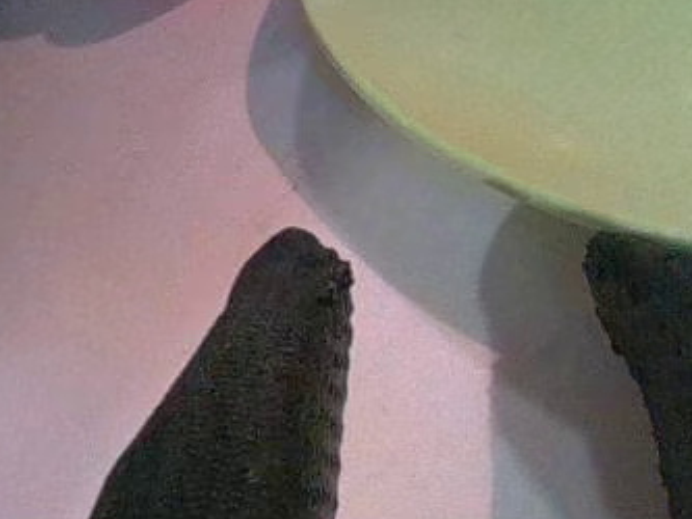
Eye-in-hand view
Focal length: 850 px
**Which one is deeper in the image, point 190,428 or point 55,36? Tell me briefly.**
Of point 55,36 and point 190,428, the one sitting further away is point 55,36.

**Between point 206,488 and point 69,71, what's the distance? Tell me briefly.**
Straight-line distance, point 206,488 to point 69,71: 20.3 cm.

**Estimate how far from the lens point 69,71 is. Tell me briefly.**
The camera sees point 69,71 at a depth of 24.4 cm.

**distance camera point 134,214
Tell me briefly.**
Point 134,214 lies at roughly 18.7 cm from the camera.

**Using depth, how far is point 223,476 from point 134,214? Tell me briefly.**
The distance of point 223,476 from point 134,214 is about 12.9 cm.

